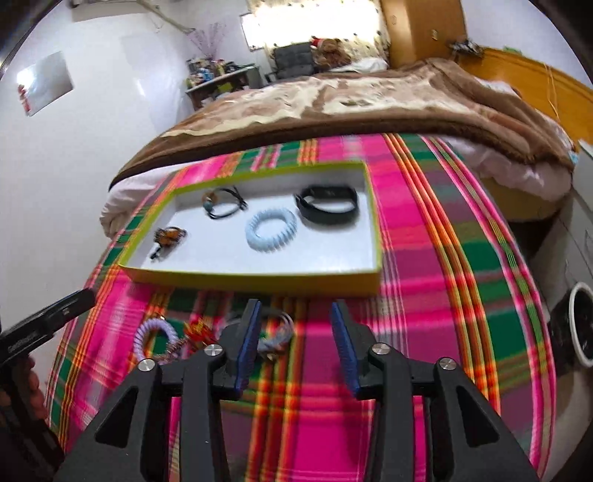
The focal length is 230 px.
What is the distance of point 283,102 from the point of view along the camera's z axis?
875 millimetres

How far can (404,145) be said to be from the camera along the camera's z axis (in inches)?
11.86

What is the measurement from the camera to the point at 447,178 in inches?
9.22

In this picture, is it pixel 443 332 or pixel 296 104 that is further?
pixel 296 104

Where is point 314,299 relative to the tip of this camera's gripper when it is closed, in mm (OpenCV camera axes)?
(15, 3, 45)

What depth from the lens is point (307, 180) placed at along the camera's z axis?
262mm

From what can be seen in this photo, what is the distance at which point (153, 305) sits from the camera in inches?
8.02

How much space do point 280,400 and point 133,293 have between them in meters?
0.214

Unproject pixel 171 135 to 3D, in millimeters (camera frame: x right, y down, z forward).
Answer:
(-504, -465, 753)

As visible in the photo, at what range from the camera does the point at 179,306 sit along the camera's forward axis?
7.76 inches

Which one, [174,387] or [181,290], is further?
[181,290]

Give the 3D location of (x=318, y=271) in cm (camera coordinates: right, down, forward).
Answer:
(2.0, 1.9, 19.0)

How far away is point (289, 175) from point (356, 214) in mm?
98

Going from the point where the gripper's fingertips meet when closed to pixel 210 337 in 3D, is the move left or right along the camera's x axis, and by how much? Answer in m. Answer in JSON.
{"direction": "left", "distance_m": 0.063}

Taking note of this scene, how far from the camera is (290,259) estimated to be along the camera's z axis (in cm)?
20.5

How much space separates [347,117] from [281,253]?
430mm

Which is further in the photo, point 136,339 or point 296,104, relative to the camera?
point 296,104

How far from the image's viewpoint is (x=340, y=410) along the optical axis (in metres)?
0.116

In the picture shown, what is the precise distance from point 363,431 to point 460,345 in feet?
0.291

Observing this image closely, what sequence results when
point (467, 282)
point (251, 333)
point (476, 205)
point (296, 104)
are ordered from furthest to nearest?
1. point (296, 104)
2. point (476, 205)
3. point (467, 282)
4. point (251, 333)

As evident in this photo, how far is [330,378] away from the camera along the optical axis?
132 mm

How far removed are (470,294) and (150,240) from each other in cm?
36.4

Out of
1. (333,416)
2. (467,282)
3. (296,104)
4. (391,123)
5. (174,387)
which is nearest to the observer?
(174,387)

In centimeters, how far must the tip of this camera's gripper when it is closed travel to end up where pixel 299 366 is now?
4.5

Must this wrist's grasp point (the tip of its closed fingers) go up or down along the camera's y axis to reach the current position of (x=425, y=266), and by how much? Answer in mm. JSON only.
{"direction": "up", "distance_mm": 22}

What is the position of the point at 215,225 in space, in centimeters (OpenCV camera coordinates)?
(-9.6, -2.9, 26.5)

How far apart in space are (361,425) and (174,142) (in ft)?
3.023
